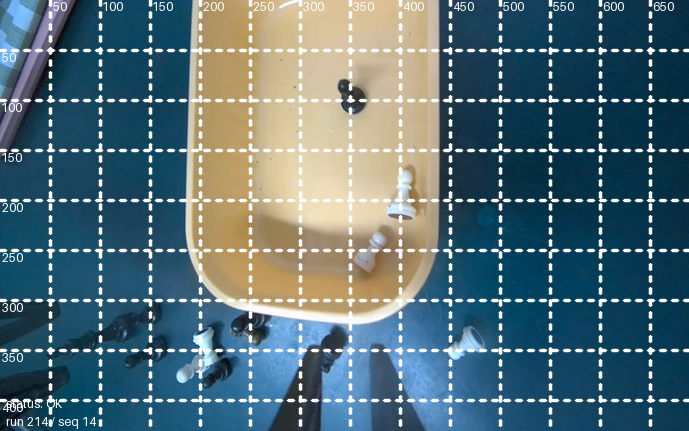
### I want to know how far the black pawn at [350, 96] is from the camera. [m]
0.205

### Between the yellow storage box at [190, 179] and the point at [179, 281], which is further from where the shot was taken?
point at [179, 281]

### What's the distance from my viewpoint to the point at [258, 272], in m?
0.210

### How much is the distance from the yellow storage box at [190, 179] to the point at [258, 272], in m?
0.079

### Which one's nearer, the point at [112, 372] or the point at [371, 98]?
point at [371, 98]

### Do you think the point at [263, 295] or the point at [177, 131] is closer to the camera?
point at [263, 295]

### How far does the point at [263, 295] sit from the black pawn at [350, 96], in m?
0.148

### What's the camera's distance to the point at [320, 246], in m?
0.228

